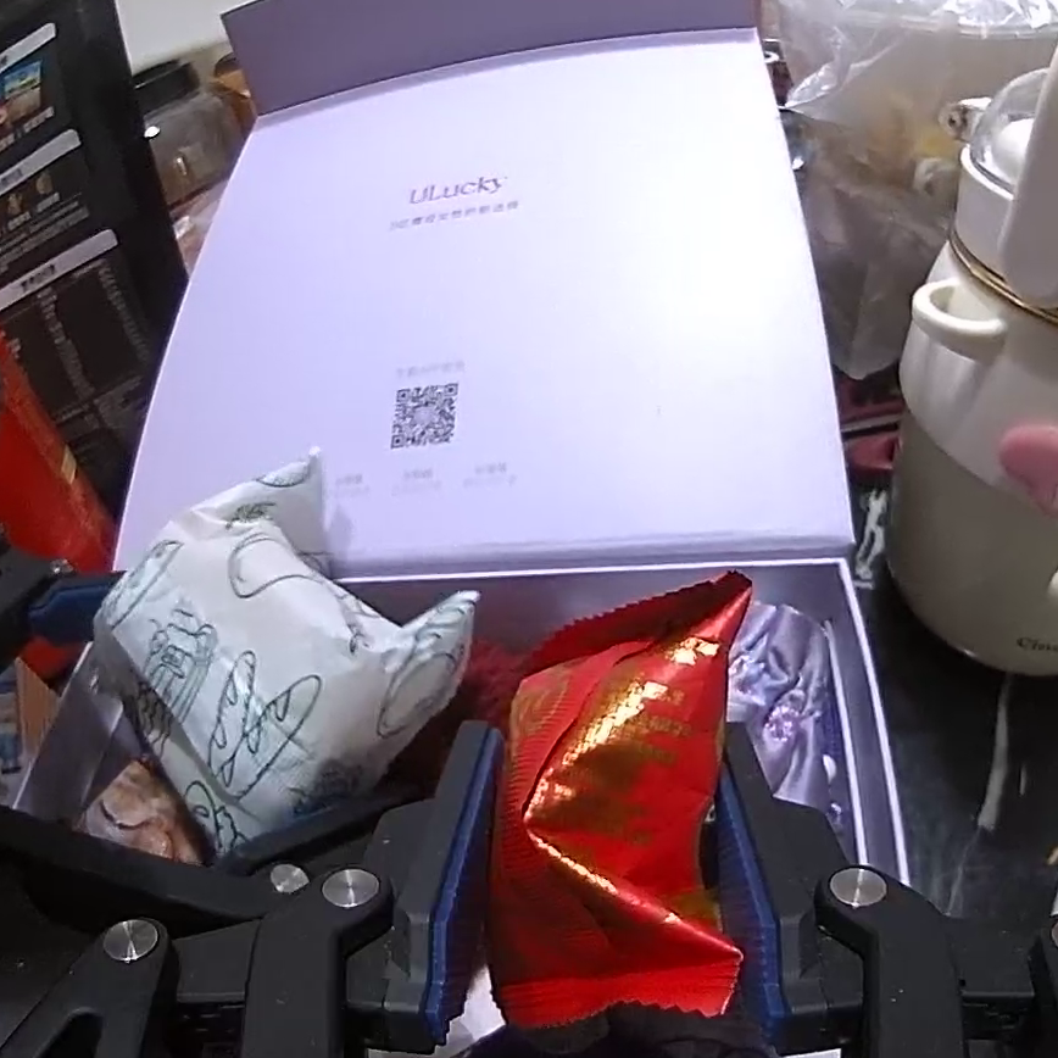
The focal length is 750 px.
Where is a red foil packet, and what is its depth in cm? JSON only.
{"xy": [616, 809], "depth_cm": 9.6}
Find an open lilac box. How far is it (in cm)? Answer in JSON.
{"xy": [852, 683], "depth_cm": 16.3}
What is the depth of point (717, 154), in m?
0.222
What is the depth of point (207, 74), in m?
0.364
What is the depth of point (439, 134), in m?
0.246
